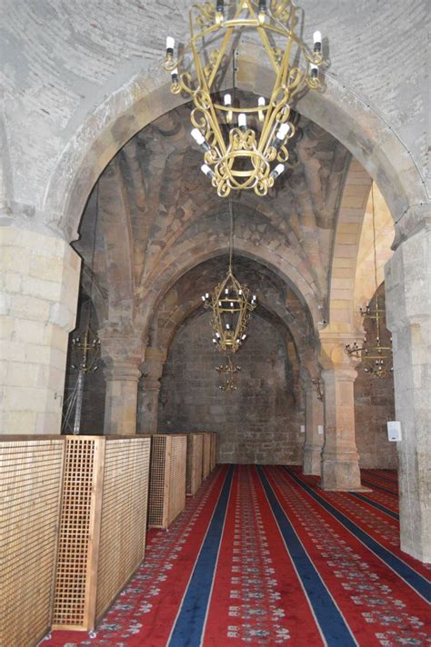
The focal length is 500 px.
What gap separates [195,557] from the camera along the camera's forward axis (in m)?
4.74

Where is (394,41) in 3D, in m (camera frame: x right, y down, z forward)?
(1.92, -3.04, 5.36)

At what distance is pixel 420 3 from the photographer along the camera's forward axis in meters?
5.19

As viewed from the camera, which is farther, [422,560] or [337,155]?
[337,155]

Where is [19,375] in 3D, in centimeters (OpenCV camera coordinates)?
(-175, 47, 445)

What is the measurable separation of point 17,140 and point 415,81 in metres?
4.09

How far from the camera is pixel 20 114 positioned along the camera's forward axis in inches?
191

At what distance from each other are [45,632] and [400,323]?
13.5 feet

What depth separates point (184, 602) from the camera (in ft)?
11.5

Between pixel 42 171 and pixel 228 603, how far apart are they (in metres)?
4.17

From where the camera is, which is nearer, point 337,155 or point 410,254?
point 410,254

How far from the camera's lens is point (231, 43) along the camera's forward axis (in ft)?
18.3

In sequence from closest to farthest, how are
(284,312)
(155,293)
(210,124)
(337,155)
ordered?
(210,124), (337,155), (155,293), (284,312)

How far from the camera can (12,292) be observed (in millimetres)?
4523

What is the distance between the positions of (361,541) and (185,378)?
13052 millimetres

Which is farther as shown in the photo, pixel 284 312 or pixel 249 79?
pixel 284 312

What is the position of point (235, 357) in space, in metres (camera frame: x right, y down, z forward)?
(0.72, 1.25, 18.33)

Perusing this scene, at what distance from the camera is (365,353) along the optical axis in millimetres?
16156

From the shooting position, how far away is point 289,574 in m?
4.22

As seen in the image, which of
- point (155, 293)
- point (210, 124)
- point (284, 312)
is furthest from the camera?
point (284, 312)

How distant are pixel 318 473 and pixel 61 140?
427 inches

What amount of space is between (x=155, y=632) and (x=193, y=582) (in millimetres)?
1000

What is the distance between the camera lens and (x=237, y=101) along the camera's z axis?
8.04 meters
